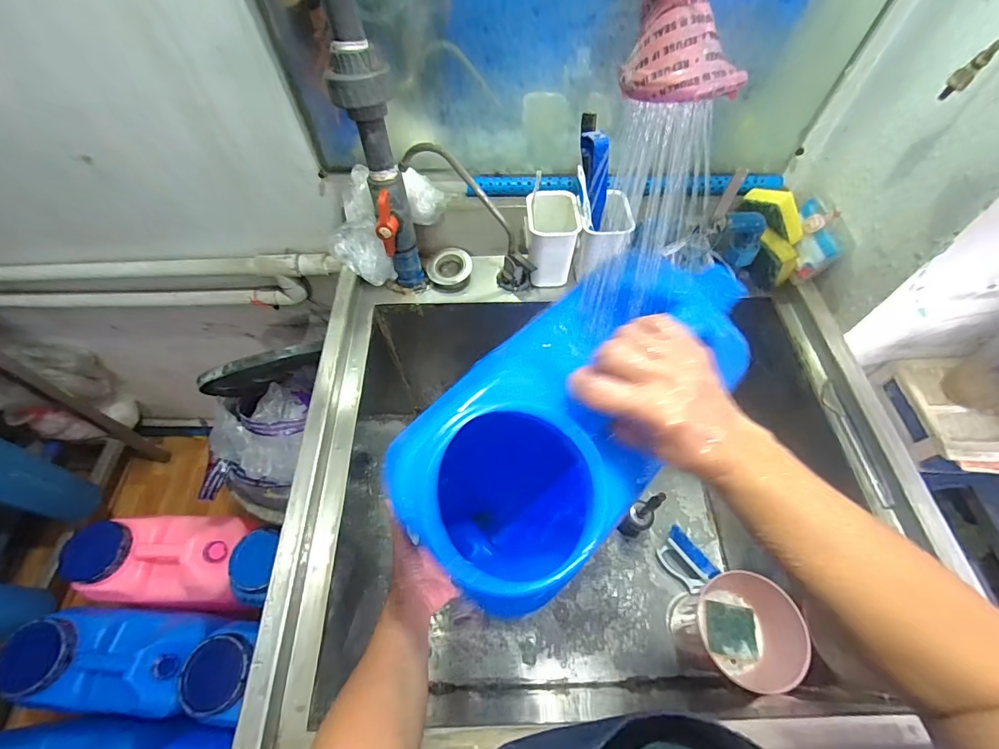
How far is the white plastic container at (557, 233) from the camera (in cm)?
65.0
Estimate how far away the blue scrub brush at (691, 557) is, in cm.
80.2
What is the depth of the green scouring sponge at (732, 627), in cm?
68.8
